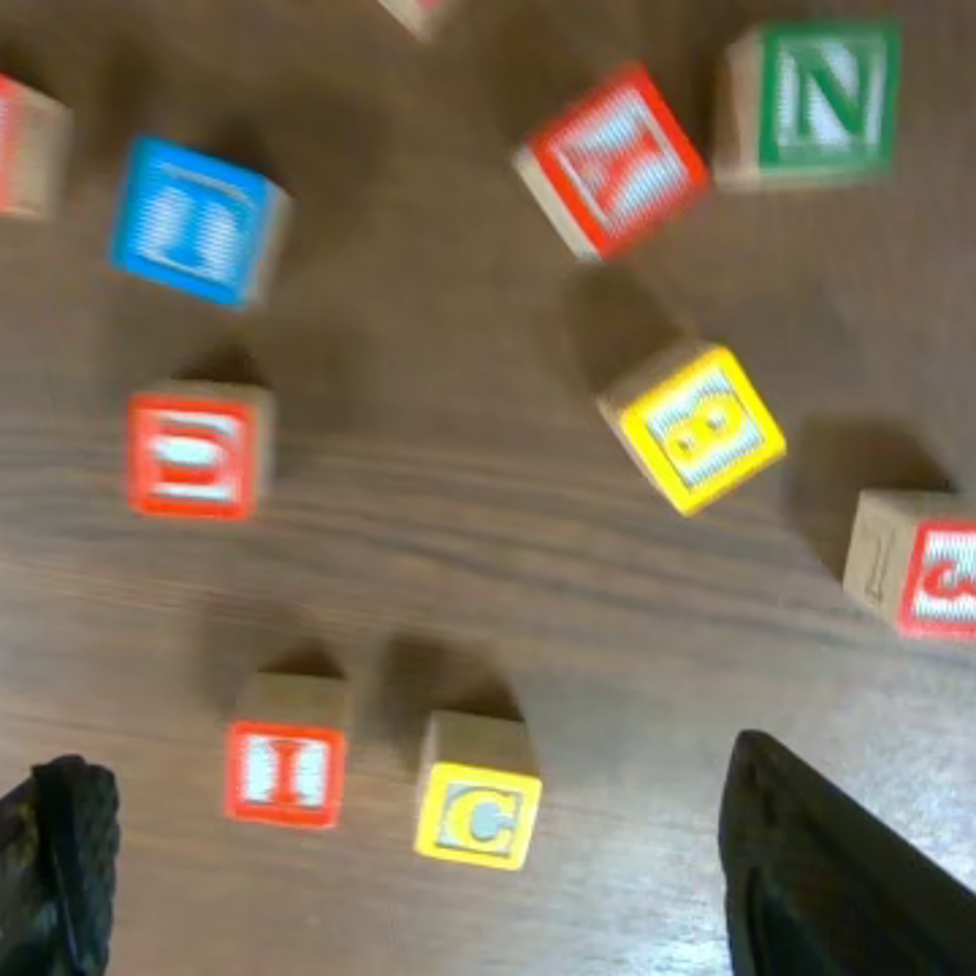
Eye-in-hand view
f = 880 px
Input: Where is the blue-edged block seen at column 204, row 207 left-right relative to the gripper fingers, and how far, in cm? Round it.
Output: Estimate: 4 cm left.
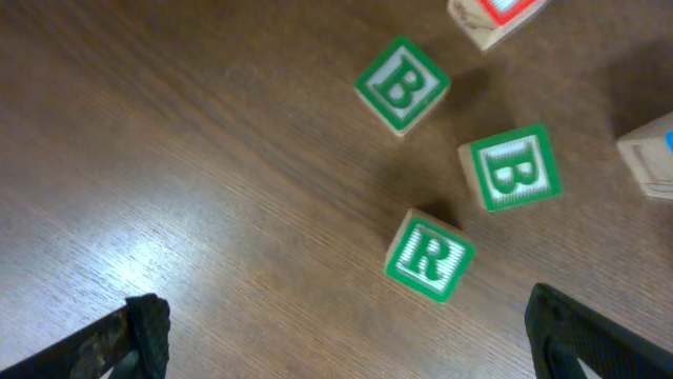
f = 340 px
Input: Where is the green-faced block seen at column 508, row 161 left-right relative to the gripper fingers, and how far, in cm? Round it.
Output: Estimate: 7 cm right.
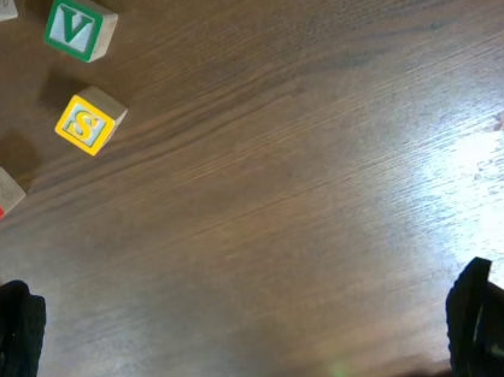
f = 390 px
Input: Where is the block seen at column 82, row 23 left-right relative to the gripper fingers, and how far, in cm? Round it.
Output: Estimate: 8 cm left.
